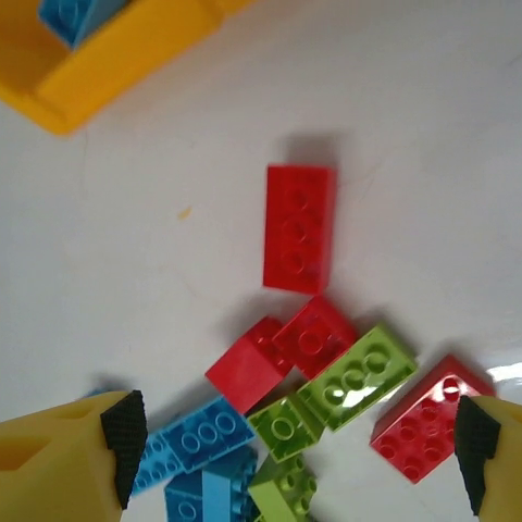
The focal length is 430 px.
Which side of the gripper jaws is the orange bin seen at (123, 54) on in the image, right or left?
Left.
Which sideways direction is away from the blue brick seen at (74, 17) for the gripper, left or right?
Right.
